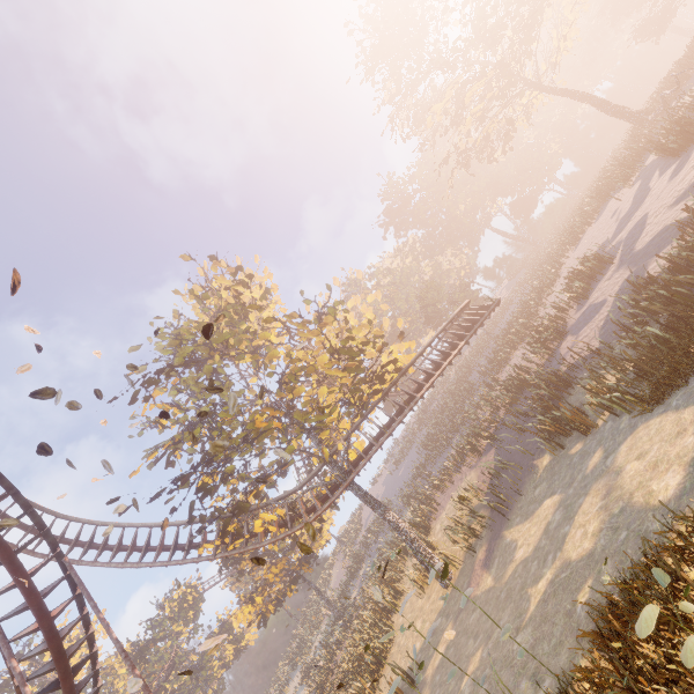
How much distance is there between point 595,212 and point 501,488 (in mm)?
26668

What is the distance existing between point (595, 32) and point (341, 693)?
79.8 m

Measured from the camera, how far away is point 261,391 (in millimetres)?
8928

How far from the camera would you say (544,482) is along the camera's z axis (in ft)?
46.1

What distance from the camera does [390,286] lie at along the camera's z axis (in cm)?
6656

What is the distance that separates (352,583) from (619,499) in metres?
40.0

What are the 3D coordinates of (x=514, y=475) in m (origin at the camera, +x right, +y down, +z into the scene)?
(7.18, 5.58, 16.07)

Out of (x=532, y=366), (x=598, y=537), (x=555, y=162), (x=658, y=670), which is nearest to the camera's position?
(x=658, y=670)

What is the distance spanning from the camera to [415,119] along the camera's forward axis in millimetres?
38571

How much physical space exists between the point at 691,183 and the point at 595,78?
257 ft

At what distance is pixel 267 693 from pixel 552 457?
64.7 m

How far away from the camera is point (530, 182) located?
213 feet

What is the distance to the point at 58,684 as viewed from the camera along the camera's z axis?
12465 mm

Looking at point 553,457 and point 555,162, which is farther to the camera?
point 555,162

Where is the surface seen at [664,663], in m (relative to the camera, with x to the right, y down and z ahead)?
(3.67, 3.67, 4.34)

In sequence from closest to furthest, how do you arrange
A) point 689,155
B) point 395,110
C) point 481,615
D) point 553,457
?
point 481,615, point 553,457, point 689,155, point 395,110

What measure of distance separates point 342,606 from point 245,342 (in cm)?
3397

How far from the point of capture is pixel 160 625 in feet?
151

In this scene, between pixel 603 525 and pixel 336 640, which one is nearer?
pixel 603 525

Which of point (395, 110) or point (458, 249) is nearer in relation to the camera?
point (395, 110)

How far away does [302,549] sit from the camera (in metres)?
4.86

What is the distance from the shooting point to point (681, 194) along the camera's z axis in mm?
17034

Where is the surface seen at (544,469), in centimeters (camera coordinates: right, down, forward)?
(777, 484, 1477)
